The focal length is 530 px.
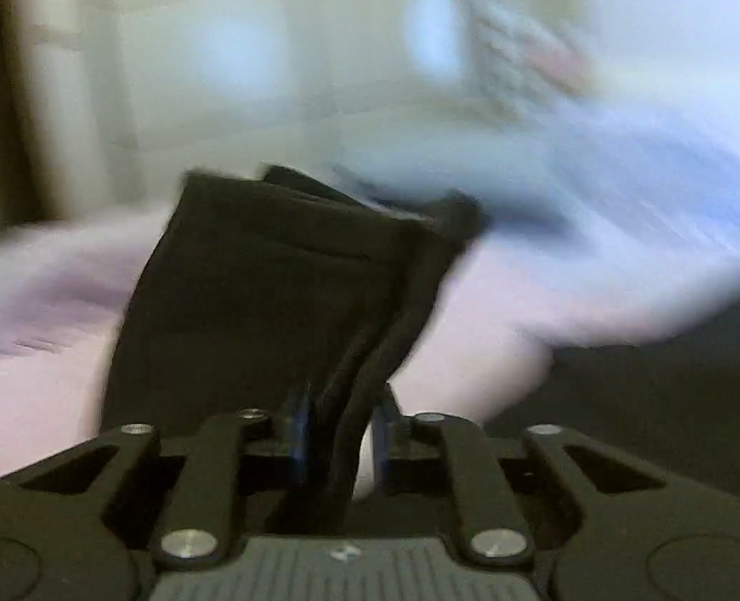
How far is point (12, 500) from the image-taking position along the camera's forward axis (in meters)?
0.062

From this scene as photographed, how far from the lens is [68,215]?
1.922m

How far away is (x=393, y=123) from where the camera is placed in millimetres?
2252

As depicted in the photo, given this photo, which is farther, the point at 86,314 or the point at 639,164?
the point at 639,164

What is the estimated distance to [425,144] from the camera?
0.829 metres

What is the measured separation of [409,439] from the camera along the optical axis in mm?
106

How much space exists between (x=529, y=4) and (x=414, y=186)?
1586 mm

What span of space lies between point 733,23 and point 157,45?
6.668ft

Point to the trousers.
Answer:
(277,302)

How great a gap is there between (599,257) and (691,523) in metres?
0.660

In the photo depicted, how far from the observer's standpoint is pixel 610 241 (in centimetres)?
70.7

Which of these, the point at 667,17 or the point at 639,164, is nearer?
the point at 639,164

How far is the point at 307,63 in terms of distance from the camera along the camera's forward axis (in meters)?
2.041

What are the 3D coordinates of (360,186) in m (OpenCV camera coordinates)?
(-0.015, -0.179, 0.828)

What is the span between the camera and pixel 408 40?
213.5 centimetres

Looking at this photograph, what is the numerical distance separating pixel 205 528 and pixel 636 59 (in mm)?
1896

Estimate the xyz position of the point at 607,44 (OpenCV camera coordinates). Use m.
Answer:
(0.849, -0.887, 1.595)

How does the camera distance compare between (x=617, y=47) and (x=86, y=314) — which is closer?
(x=86, y=314)
